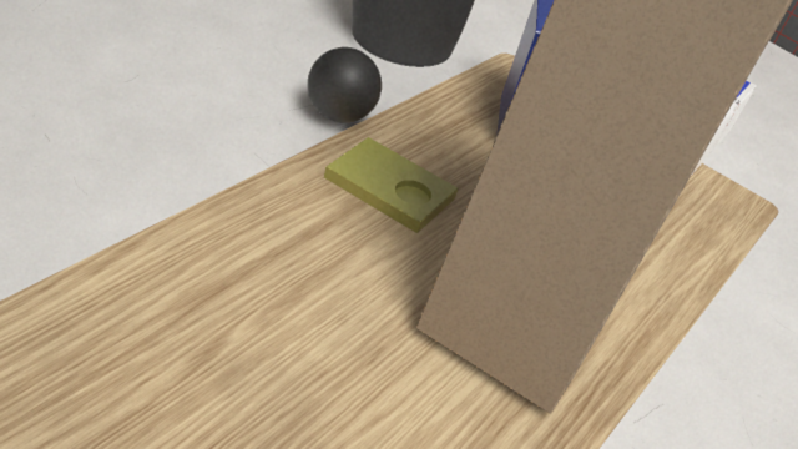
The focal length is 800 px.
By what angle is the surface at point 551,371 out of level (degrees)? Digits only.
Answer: 79
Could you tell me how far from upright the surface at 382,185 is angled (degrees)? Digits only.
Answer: 90
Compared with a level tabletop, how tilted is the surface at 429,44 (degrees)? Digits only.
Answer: 82
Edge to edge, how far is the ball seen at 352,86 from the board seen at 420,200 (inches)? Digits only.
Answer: 0.5
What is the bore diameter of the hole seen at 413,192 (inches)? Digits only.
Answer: 0.8
